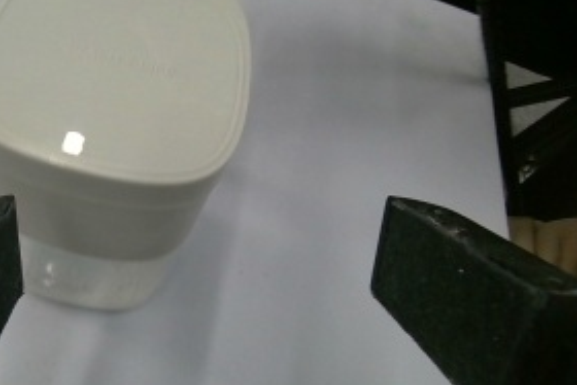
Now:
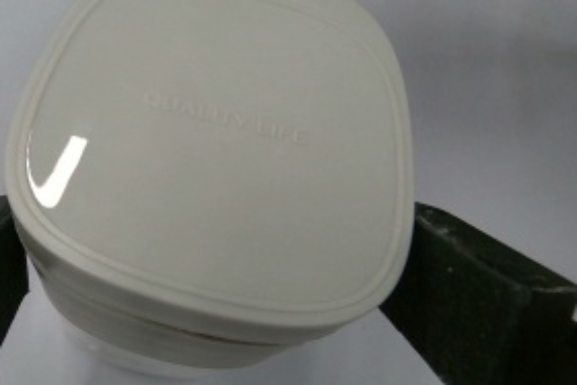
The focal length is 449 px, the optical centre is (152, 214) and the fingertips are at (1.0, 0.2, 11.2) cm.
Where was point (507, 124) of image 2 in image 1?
[382, 120]
